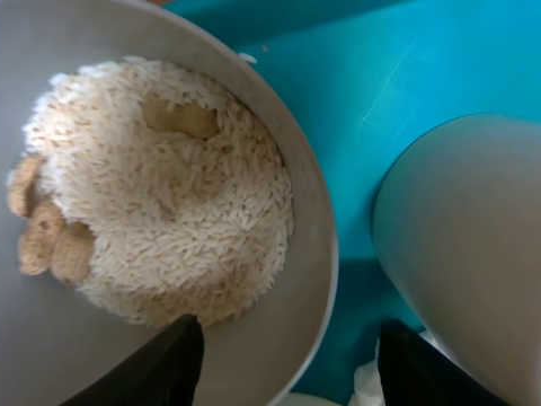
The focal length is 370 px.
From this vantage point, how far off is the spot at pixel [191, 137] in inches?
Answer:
4.7
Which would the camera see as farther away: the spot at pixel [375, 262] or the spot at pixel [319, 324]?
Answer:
spot at pixel [375, 262]
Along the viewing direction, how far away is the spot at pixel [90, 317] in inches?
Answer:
5.3
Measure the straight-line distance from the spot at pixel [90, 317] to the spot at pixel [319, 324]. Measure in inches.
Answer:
3.4
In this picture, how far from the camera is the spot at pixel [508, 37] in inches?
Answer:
4.3
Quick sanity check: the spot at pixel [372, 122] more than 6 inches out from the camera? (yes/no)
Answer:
no
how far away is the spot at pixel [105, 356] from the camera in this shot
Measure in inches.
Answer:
5.1
